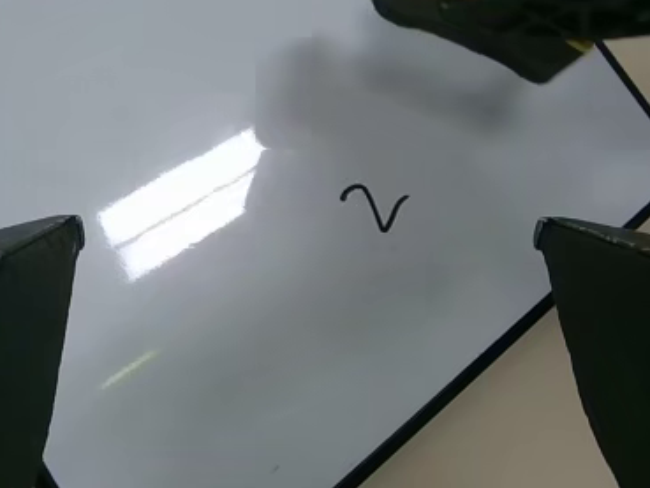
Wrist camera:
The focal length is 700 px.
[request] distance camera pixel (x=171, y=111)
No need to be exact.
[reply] It's roughly 22 cm from the lens.
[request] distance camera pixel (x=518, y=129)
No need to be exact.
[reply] It's roughly 29 cm from the lens.
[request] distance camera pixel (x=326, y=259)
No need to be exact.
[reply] It's roughly 24 cm from the lens.
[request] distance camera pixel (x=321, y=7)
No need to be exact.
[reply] It's roughly 26 cm from the lens.
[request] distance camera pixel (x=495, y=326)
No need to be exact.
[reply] It's roughly 26 cm from the lens.
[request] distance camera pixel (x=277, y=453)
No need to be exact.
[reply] It's roughly 22 cm from the lens.
